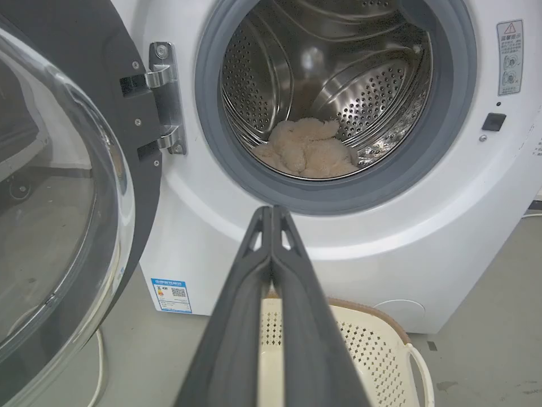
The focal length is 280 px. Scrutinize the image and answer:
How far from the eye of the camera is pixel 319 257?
0.47 m

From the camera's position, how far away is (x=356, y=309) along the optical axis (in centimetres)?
49.3

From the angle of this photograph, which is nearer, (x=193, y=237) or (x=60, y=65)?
(x=60, y=65)

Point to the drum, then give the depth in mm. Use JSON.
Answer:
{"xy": [309, 62], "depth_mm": 651}

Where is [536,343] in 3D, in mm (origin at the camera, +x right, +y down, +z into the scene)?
(602, 318, 594)

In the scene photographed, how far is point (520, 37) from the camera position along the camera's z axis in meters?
0.28

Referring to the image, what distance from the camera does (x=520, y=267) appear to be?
770 millimetres

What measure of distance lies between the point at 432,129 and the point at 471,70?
81 mm

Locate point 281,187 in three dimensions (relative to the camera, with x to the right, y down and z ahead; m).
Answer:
(0.015, -0.026, 0.447)

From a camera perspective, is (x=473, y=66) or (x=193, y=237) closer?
(x=473, y=66)

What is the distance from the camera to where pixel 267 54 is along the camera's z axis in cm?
63.5

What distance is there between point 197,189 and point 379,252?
1.010ft

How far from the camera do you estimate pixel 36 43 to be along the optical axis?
19.4cm

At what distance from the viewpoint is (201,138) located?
379 millimetres

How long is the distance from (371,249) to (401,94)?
445 mm

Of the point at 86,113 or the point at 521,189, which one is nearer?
the point at 86,113

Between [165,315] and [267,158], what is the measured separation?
0.42m

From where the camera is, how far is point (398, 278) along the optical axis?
18.90 inches
